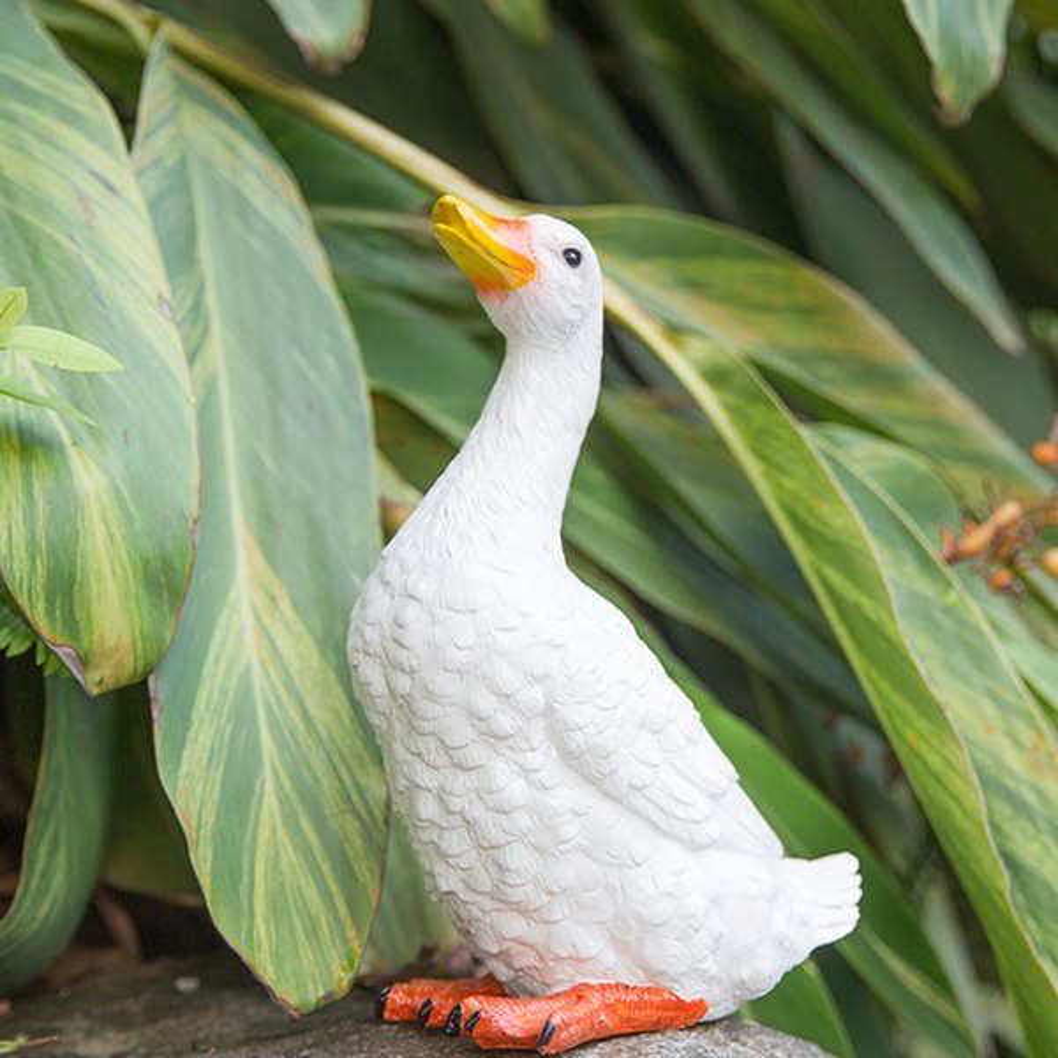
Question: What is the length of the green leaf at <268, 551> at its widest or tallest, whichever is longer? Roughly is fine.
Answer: 35 cm

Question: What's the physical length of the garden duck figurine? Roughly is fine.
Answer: 29 cm

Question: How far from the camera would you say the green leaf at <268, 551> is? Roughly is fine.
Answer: 93 cm

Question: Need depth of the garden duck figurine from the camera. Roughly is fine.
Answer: 83 cm

